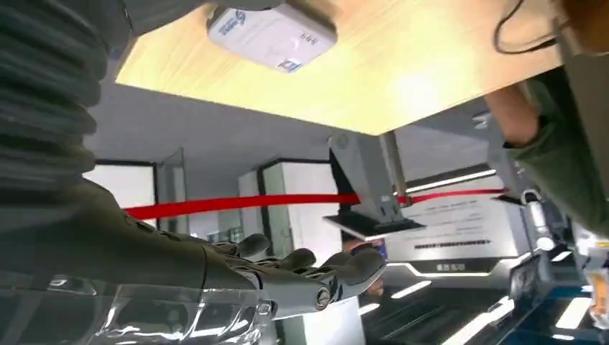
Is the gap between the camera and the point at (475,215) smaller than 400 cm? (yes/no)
no

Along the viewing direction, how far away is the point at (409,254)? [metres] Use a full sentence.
Looking through the camera, the point at (409,254) is about 8.027 m away.

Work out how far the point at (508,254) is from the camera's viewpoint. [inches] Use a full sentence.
The distance between the lens and the point at (508,254) is 251.3 in.

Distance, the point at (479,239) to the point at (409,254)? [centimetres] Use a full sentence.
The point at (479,239) and the point at (409,254) sit about 178.7 cm from each other.

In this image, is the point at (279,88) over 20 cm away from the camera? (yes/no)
yes

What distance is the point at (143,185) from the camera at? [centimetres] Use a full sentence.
Along the camera's viewing axis, the point at (143,185) is 328.0 cm out.

